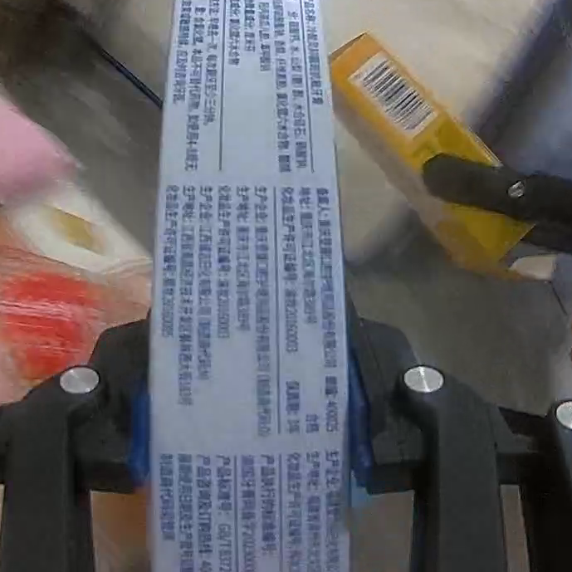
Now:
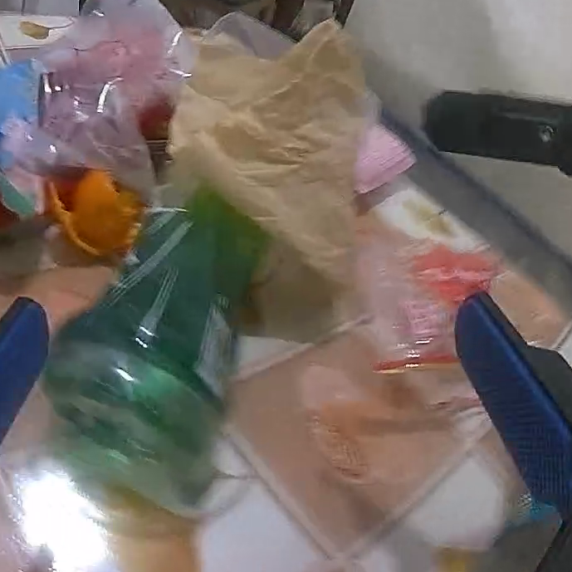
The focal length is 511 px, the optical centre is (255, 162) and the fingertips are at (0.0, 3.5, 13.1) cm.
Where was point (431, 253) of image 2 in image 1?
[30, 278]
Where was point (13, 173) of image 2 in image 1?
out of view
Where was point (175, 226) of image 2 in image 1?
out of view
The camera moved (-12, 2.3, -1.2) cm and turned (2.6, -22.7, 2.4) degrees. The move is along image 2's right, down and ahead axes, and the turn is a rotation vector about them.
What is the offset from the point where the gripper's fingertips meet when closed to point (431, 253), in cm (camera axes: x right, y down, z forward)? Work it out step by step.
Match in image 1: (30, 278)
Lens distortion: too large to triangulate
Depth by eye ~ 29.0 cm
Right of the camera ~ 10.5 cm
Down from the camera ~ 5.5 cm
Offset = (right, down, depth) - fingertips = (10.5, 5.5, 29.0) - (0.0, 3.5, 13.1) = (10.5, 2.0, 15.9) cm
Between the fingers? no
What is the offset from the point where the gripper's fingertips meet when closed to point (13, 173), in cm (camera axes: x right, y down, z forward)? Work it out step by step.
Match in image 1: out of view, so can't triangulate
Depth by eye ~ 25.2 cm
Right of the camera ~ -13.0 cm
Down from the camera ~ 0.6 cm
Offset = (right, down, depth) - fingertips = (-13.0, 0.6, 25.2) - (0.0, 3.5, 13.1) = (-13.0, -2.9, 12.1) cm
Between the fingers? no
